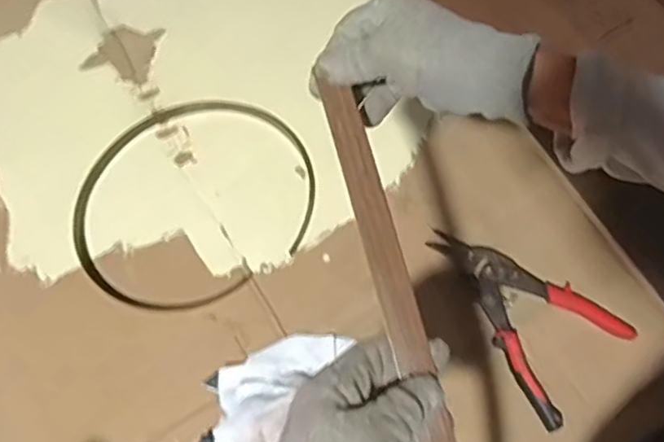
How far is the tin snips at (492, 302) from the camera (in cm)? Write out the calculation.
Edges: (433, 229), (559, 428)
True span ~ 26.0 cm
Span in pixels = sqrt((559 - 433)**2 + (428 - 229)**2) = 236 px
Focal length ~ 650 px
Depth = focal length * true span / span in pixels = 650 * 26.0 / 236 = 71.6 cm
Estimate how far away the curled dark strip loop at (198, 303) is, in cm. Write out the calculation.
Edges: (74, 205), (315, 205)
True span ~ 28.9 cm
Span in pixels = 315 - 74 = 241 px
Depth = focal length * true span / span in pixels = 650 * 28.9 / 241 = 77.9 cm
